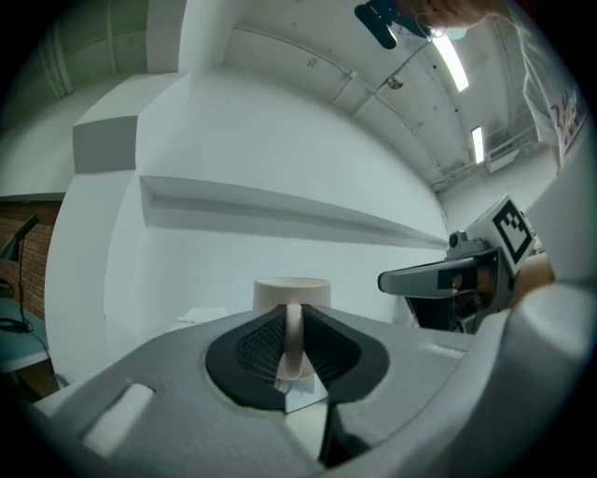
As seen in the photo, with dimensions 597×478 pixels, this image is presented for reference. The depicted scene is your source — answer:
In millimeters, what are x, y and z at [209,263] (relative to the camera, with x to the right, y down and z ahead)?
(-367, 114, 541)

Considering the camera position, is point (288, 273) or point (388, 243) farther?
point (388, 243)

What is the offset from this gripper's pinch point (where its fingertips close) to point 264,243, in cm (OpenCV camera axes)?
(-15.9, -2.4, 56.5)

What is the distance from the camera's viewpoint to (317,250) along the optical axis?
0.797m

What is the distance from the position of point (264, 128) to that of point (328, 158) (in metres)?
0.453

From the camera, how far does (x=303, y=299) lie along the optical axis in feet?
0.379

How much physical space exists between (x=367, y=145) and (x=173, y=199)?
179.6 centimetres

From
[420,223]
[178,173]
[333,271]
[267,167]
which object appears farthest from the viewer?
[420,223]

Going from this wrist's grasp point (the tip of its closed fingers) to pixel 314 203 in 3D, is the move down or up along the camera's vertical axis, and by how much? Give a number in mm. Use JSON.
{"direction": "up", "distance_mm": 226}

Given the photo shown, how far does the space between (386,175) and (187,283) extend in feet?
5.945

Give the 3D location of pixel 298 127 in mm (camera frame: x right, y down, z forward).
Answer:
(18, -770, 840)

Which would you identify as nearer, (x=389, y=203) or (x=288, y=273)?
(x=288, y=273)

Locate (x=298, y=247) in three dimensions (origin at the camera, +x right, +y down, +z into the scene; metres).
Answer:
(0.018, 0.058, 0.749)

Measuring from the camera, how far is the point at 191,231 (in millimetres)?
541

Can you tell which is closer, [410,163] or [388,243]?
[388,243]

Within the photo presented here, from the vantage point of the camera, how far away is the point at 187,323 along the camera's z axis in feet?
0.785

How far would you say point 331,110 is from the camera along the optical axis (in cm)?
125.0

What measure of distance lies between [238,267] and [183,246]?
0.848ft

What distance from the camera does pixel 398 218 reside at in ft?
3.556

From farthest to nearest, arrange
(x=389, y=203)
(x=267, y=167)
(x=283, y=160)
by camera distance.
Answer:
(x=389, y=203) → (x=283, y=160) → (x=267, y=167)

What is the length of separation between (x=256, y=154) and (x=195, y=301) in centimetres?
70.9

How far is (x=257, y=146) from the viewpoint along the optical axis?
0.632 meters

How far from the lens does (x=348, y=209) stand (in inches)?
31.16

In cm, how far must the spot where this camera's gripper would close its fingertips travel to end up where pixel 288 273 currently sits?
59.0

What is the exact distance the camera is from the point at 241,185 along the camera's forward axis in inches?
20.94

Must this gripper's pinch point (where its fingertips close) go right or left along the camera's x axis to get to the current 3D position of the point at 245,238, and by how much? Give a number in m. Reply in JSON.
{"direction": "left", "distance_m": 0.242}

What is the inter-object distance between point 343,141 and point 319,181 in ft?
2.277
